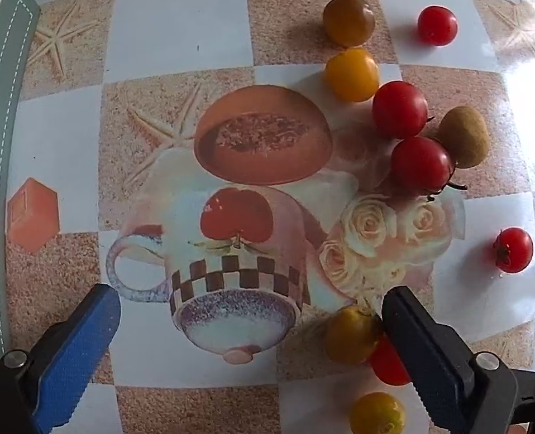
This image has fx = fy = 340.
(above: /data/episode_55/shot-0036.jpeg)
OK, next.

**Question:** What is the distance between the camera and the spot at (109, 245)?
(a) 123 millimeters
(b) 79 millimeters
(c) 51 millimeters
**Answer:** (a)

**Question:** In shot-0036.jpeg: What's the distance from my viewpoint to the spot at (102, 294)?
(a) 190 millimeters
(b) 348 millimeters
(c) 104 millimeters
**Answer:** (c)

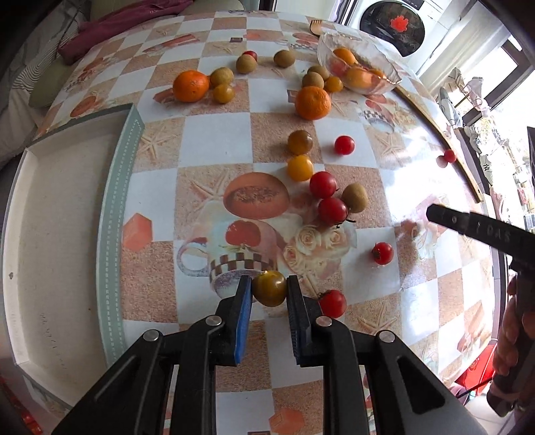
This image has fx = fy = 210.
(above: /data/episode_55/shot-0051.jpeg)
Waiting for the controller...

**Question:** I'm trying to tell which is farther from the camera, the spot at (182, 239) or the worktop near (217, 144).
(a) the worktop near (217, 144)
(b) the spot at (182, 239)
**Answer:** (a)

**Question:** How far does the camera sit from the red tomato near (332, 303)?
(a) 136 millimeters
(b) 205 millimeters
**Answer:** (a)

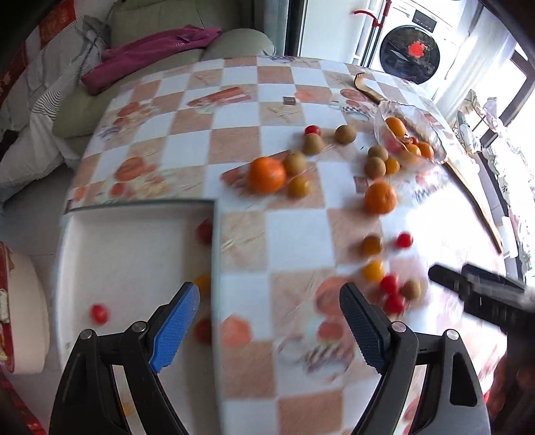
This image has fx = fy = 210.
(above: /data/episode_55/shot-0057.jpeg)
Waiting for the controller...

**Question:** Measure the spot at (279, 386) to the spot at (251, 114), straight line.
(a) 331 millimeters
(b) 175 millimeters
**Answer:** (a)

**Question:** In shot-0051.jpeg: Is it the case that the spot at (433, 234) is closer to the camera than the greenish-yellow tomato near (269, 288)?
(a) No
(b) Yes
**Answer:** (a)

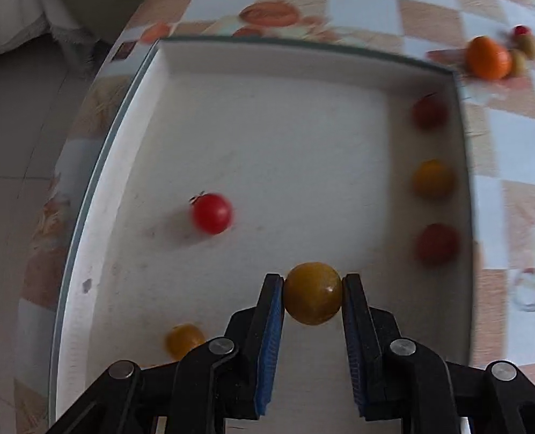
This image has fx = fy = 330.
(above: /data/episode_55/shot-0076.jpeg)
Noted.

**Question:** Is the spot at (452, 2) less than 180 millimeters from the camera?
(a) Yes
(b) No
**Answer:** (b)

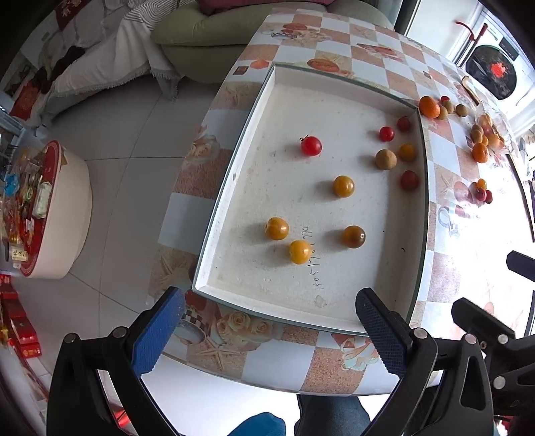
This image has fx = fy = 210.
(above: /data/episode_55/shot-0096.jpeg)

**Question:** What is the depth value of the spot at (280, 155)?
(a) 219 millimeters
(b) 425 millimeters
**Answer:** (a)

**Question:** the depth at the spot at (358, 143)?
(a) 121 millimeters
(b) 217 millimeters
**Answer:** (b)

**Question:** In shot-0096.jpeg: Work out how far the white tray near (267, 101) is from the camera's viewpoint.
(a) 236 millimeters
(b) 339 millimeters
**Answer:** (a)

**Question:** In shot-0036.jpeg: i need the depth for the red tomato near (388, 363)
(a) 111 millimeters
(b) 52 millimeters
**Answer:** (a)

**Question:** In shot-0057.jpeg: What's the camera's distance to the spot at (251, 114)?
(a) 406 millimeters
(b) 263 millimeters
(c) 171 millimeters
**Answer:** (b)

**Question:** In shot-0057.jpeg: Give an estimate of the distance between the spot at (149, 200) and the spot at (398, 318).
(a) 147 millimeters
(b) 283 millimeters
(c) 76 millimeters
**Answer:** (b)

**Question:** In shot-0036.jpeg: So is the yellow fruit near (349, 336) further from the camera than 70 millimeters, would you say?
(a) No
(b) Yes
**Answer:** (b)

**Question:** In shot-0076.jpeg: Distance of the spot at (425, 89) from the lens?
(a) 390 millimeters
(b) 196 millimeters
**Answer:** (b)

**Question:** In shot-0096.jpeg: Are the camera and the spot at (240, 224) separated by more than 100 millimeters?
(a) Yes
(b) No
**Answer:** (a)

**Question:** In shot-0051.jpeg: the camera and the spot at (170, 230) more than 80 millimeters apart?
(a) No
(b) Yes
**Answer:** (b)

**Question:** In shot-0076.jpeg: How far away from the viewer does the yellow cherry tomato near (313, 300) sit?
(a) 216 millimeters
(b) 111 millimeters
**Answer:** (b)

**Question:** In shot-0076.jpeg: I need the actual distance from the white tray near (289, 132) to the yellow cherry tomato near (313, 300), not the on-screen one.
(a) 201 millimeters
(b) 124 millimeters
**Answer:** (b)

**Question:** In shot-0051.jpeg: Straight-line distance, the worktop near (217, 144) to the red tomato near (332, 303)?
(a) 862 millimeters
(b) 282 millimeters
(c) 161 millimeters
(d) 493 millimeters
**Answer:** (c)

